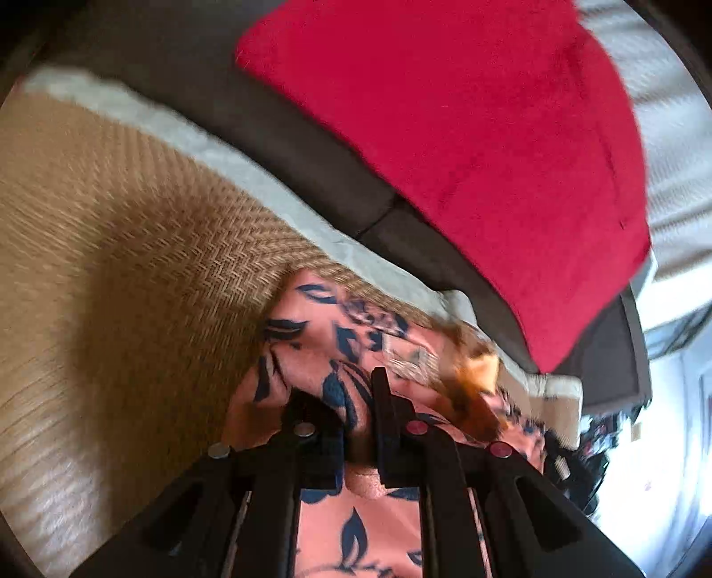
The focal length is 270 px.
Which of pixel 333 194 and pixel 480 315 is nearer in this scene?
pixel 333 194

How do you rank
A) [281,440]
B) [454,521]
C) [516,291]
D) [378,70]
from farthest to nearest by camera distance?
[516,291], [378,70], [281,440], [454,521]

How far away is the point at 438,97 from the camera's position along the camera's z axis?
21.0cm

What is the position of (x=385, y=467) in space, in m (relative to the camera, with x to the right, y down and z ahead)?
(0.008, 0.046, 0.065)

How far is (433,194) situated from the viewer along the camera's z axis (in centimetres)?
29.6

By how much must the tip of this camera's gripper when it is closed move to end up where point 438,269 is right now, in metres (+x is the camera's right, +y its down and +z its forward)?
(0.121, -0.080, 0.260)

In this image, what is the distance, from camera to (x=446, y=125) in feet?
0.763

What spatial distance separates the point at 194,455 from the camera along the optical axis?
106 millimetres

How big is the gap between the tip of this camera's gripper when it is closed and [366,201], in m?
0.232

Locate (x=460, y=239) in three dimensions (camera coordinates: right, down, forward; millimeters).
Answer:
(141, -82, 346)

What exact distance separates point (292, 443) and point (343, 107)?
0.886ft

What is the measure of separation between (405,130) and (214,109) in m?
0.197

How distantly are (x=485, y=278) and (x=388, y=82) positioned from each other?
0.317m

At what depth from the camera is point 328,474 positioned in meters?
0.064

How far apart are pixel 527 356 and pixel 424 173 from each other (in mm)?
517

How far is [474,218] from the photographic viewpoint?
0.321 metres

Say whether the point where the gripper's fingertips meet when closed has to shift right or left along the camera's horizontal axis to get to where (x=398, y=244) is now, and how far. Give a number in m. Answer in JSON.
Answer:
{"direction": "right", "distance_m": 0.057}

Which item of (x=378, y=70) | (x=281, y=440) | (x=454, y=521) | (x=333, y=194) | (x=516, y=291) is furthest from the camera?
(x=516, y=291)

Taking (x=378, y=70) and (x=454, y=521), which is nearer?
(x=454, y=521)

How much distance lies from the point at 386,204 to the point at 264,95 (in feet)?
0.609

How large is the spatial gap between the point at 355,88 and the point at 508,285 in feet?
1.218

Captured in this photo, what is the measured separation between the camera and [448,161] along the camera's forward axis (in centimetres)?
26.4

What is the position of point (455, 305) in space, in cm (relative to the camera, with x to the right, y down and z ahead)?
(14.3, 0.8, 37.8)

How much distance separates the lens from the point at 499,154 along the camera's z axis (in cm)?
25.7

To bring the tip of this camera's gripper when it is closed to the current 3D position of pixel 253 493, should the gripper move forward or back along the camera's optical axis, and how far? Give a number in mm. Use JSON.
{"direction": "back", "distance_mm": 82}

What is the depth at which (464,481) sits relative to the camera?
0.050 meters

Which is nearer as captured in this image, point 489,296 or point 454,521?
point 454,521
